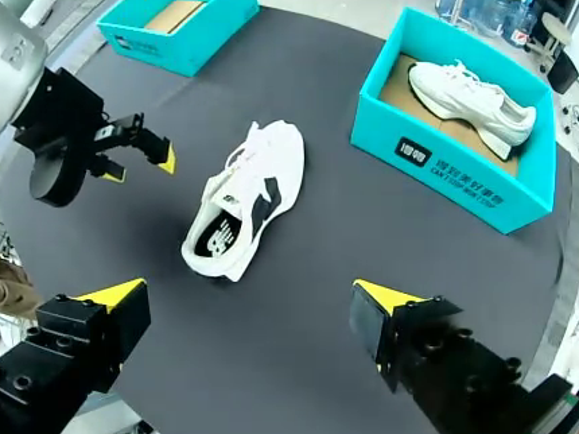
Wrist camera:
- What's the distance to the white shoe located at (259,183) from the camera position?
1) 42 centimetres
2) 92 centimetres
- 1
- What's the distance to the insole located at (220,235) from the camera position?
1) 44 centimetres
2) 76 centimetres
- 1
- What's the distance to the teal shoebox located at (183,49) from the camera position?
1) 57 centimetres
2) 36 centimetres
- 1
